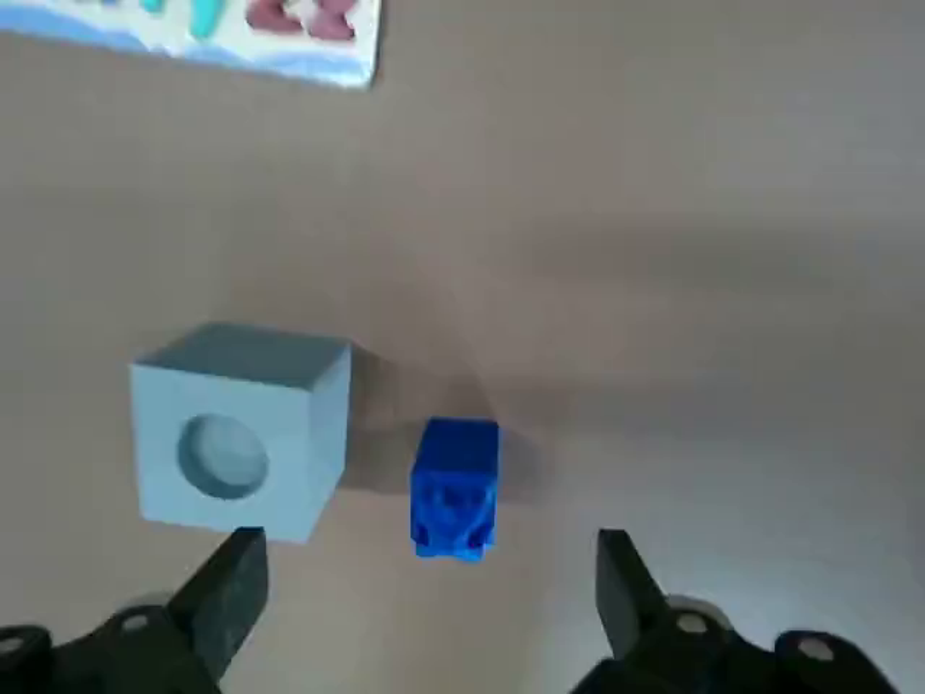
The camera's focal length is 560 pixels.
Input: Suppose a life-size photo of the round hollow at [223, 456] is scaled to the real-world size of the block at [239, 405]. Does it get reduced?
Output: No
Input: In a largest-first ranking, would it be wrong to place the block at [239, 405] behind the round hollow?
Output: Yes
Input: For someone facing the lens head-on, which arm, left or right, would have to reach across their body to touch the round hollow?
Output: Left
